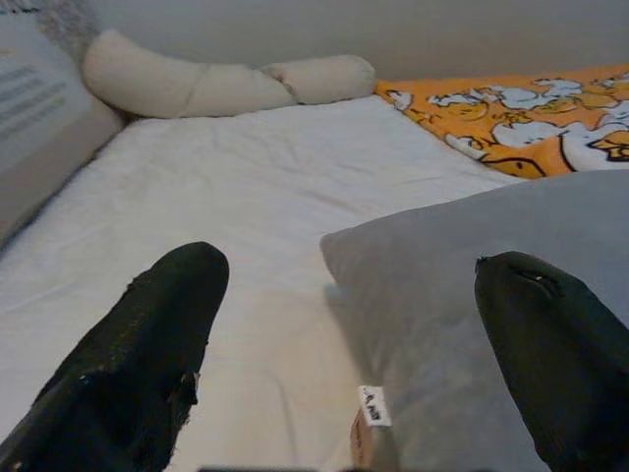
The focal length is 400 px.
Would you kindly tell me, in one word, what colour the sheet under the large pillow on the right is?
White

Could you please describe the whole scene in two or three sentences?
The view looks across a bed-like surface covered with a white sheet, with two dark gripper fingers reaching in from the bottom corners. A large grey pillow lies on the right, and an orange cloth with white and yellow cartoon animals is behind it. A long cream-coloured cushion rests along the back near the wall, and part of another pale cushion is visible on the left.

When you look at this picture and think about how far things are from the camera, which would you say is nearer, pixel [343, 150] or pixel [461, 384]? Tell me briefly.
Closer: pixel [461, 384]

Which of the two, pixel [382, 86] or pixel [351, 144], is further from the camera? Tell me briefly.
Pixel [382, 86], by depth.

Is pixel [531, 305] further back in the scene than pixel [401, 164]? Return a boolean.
False

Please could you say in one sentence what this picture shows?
The picture shows a robot gripper's two dark fingers over a white-sheeted surface with several pillows or cushions and a patterned orange cloth.

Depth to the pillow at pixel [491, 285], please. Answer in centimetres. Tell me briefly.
Estimated at 9.3 cm.

